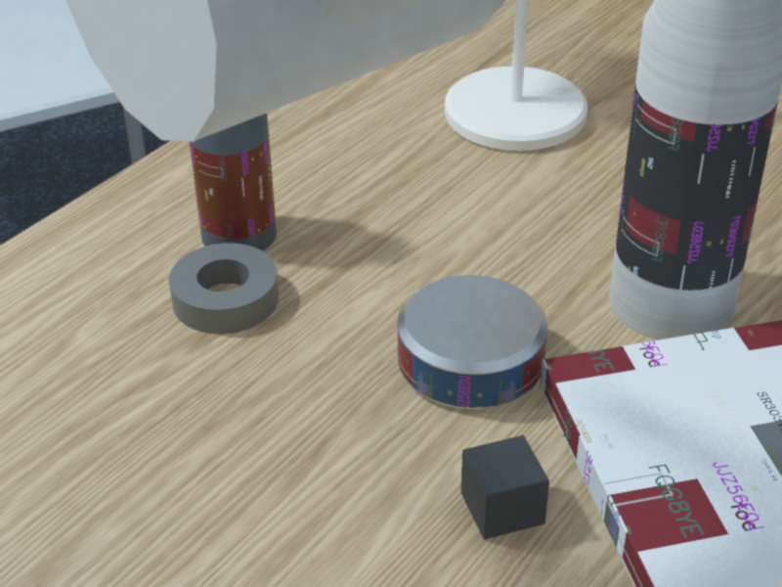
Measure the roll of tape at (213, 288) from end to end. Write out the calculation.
Real span ≈ 6.4 cm
Edge pixels: (170, 293), (277, 283)
Span in pixels = √((277 − 170)² + (293 − 283)²) = 107 px
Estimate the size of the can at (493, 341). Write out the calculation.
Real span ≈ 8.2 cm
Edge pixels: (398, 341), (545, 341)
Span in pixels = 545 − 398 = 147 px
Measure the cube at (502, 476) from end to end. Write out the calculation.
Real span ≈ 4.5 cm
Edge pixels: (493, 442), (516, 530)
Span in pixels = √((516 − 493)² + (530 − 442)²) = 91 px
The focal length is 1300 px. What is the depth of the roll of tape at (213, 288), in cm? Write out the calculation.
Depth = focal length × real span / span in pixels = 1300 × 6.4 / 107 = 77.8 cm
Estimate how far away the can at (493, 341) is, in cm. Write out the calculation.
Depth = focal length × real span / span in pixels = 1300 × 8.2 / 147 = 72.5 cm
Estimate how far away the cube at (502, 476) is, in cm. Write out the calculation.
Depth = focal length × real span / span in pixels = 1300 × 4.5 / 91 = 64.3 cm
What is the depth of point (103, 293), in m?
0.81
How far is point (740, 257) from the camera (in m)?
0.74
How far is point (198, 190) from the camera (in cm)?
81.5
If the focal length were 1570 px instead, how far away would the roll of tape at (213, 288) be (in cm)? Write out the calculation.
Depth = focal length × real span / span in pixels = 1570 × 6.4 / 107 = 93.9 cm
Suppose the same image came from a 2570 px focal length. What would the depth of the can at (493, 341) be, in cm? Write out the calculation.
Depth = focal length × real span / span in pixels = 2570 × 8.2 / 147 = 143.4 cm
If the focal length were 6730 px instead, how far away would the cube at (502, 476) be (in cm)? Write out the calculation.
Depth = focal length × real span / span in pixels = 6730 × 4.5 / 91 = 332.8 cm
